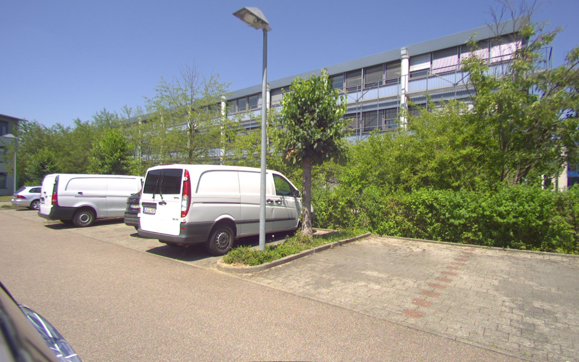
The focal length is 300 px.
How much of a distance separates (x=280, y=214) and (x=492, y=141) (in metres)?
6.73

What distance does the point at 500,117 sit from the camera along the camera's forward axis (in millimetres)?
7539

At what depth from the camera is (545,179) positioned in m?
6.59

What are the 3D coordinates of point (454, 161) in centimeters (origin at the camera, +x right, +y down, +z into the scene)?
(466, -48, 829)

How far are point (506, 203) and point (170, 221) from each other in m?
7.29

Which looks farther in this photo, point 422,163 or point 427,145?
point 422,163

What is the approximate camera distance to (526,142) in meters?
8.38

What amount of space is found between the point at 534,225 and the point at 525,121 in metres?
2.53

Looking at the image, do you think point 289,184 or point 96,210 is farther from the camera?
point 96,210

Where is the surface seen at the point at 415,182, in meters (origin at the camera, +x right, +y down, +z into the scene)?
(3.89, 0.08, 8.95)

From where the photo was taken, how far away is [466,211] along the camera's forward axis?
7.29 meters

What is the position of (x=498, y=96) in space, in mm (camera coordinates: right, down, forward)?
(5984, -2263, 8427)

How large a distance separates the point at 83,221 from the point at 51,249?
396 centimetres

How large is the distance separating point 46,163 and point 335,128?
22646 millimetres

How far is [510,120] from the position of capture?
7.12m

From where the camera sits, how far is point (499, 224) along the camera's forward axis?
7.06m

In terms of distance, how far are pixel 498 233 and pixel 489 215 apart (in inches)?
16.8

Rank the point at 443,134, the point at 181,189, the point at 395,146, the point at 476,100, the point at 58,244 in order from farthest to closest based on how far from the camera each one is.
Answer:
the point at 395,146 > the point at 443,134 > the point at 476,100 > the point at 58,244 > the point at 181,189

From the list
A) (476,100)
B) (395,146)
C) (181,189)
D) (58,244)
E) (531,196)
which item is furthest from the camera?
(395,146)

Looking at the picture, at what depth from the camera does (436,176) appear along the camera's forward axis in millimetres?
8194

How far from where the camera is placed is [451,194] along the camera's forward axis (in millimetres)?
7640

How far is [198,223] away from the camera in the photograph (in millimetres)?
5744

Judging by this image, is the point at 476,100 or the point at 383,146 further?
the point at 383,146
